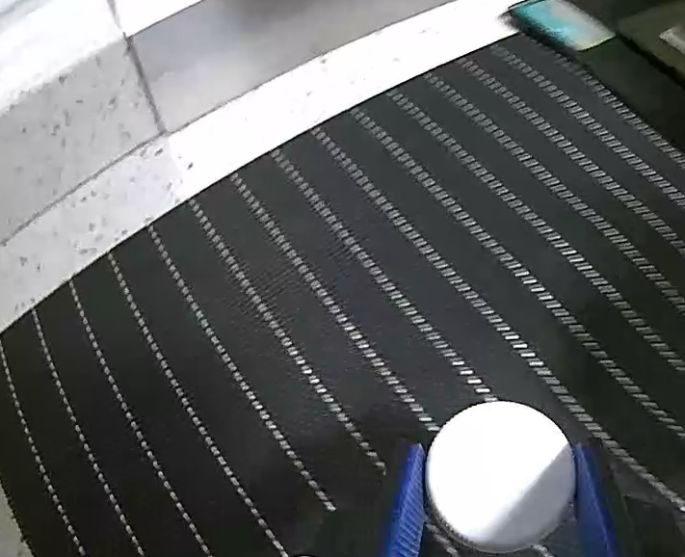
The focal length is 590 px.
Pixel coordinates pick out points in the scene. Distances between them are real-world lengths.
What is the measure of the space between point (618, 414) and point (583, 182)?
10.0cm

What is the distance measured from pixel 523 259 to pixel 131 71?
7.08 inches

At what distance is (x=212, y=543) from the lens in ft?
0.555

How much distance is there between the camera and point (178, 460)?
0.605ft

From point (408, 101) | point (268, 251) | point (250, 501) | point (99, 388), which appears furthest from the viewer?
point (408, 101)

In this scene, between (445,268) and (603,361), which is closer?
(603,361)

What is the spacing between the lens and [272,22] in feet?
0.833

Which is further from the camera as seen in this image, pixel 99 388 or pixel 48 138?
pixel 48 138

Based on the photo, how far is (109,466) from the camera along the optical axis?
0.608 ft

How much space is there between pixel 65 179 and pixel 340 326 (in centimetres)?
14.7

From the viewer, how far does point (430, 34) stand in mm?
286

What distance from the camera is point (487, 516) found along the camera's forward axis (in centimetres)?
10.8

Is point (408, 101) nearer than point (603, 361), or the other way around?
point (603, 361)

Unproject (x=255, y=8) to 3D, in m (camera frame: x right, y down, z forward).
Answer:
(-0.044, -0.118, 0.243)

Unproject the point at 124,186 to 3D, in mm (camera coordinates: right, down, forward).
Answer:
(-99, -41, 251)

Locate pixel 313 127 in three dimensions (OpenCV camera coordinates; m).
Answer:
(-0.015, -0.066, 0.256)

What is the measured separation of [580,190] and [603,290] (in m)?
0.047

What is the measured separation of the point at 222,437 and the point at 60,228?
0.127m

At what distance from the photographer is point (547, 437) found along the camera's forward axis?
112 millimetres

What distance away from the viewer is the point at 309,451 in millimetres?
181

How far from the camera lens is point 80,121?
23.3cm

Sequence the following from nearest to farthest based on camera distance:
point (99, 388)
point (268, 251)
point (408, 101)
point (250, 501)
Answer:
1. point (250, 501)
2. point (99, 388)
3. point (268, 251)
4. point (408, 101)

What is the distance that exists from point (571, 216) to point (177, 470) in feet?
0.563
